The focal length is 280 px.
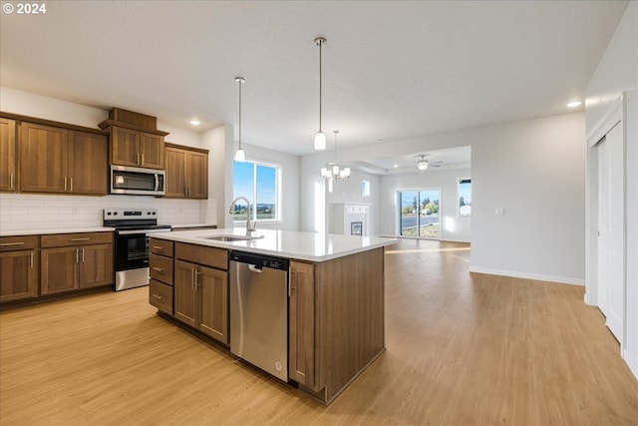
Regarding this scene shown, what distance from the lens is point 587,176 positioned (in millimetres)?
3354

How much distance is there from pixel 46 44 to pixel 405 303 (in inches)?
177

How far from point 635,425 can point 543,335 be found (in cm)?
113

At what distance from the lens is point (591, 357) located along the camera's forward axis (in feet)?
7.14

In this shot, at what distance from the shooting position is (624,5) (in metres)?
2.12

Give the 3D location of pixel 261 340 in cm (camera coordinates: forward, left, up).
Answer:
(189, 38, -85)

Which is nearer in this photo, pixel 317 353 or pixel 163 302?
pixel 317 353

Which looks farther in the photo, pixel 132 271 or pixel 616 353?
pixel 132 271

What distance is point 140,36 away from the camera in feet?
8.20

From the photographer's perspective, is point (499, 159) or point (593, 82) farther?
point (499, 159)

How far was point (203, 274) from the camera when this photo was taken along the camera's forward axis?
2.31 meters

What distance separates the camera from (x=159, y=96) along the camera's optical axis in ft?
12.5

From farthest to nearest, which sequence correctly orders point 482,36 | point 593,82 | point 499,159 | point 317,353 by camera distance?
point 499,159 → point 593,82 → point 482,36 → point 317,353

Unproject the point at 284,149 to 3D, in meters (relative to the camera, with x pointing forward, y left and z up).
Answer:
(7.12, 0.86, 1.59)

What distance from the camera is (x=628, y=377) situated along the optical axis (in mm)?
1910

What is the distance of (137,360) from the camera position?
214 centimetres

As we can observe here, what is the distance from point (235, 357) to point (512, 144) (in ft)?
17.1

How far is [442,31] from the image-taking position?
2414 mm

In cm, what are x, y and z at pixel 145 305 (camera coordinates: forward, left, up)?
(339, 207, -110)

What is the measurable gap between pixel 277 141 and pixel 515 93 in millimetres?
4363

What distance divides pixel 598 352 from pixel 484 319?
0.85 metres

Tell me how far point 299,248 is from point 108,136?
13.1 ft

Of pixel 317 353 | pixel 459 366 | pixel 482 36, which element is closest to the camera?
pixel 317 353
